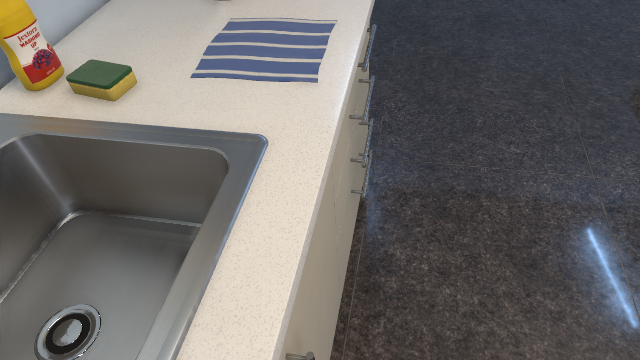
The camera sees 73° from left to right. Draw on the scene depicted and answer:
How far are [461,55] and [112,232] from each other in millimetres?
2214

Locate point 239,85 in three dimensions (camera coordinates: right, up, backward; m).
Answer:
(-0.137, 0.160, -0.728)

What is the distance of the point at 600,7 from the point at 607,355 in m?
2.381

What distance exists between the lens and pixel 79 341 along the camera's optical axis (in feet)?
1.990

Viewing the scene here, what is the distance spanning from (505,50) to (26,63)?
2.387m

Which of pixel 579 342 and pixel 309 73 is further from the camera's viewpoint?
pixel 579 342

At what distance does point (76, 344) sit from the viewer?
604 millimetres

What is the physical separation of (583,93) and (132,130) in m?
2.194

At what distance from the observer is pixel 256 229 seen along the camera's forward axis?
50.9 cm

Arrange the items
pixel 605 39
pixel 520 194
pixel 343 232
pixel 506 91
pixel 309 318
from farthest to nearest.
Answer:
pixel 605 39 → pixel 506 91 → pixel 520 194 → pixel 343 232 → pixel 309 318

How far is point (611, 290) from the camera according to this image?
1393 millimetres

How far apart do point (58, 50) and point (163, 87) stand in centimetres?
30.1

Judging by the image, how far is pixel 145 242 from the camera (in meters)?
0.723

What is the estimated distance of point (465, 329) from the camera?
1336 mm

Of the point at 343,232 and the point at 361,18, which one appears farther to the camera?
the point at 343,232

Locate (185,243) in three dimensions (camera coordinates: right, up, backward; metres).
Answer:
(-0.224, -0.106, -0.715)

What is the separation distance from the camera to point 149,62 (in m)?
0.804

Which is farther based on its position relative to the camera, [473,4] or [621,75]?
[473,4]

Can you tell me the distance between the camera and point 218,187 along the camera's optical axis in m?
0.668

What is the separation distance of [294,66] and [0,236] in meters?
0.540

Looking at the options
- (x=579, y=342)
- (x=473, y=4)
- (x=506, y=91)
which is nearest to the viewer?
(x=579, y=342)

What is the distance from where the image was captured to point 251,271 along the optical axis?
469 mm

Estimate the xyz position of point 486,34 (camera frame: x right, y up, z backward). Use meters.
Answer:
(1.005, 0.879, -2.592)
